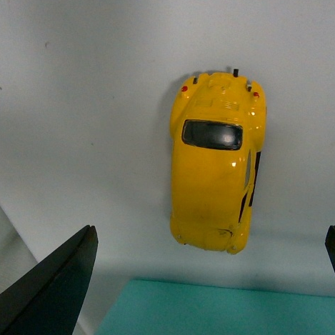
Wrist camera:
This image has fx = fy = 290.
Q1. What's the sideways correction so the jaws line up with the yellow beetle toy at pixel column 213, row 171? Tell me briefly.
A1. Around 0.5 centimeters to the right.

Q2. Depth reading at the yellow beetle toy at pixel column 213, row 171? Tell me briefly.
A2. About 12.3 centimeters from the camera.

